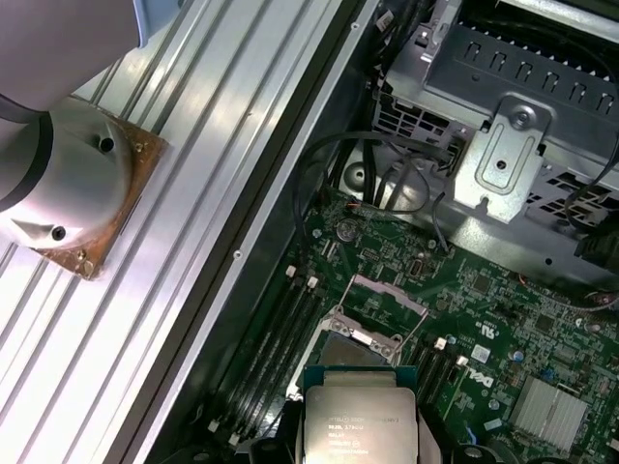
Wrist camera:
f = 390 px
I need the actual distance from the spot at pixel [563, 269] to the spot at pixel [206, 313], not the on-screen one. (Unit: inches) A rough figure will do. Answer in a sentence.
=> Between the spot at pixel [563, 269] and the spot at pixel [206, 313], the distance is 12 inches.
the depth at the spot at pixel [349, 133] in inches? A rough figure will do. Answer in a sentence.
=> The camera sees the spot at pixel [349, 133] at a depth of 10 inches.
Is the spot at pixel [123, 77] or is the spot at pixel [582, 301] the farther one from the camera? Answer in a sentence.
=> In terms of distance to the camera, between the spot at pixel [123, 77] and the spot at pixel [582, 301] the larger belongs to the spot at pixel [123, 77].
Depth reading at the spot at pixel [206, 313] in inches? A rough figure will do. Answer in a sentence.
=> As far as I can tell, the spot at pixel [206, 313] is 8 inches from the camera.
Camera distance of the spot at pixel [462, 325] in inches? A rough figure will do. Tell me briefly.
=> The spot at pixel [462, 325] sits 13 inches from the camera.
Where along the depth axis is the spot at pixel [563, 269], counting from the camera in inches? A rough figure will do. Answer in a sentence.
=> From the viewpoint of this photo, the spot at pixel [563, 269] is 13 inches away.
